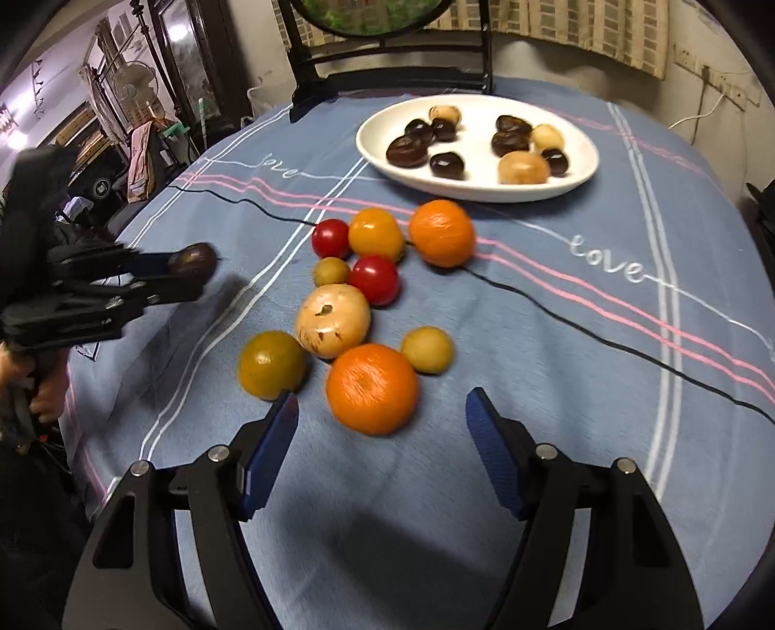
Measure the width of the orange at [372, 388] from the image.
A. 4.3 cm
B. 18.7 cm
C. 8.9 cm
A. 4.3 cm
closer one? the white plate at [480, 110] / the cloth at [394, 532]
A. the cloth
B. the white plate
A. the cloth
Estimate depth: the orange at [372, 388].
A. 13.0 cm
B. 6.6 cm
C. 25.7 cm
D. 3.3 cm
A. 13.0 cm
